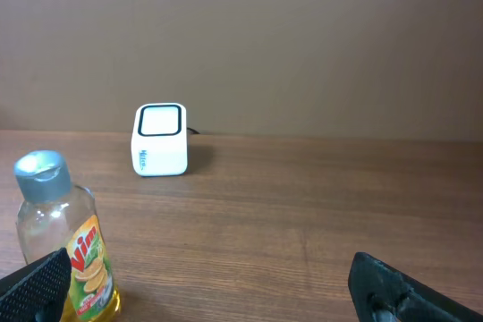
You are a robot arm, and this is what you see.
Am I, at my fingertips, closer than 6.2 centimetres to the bottle?
No.
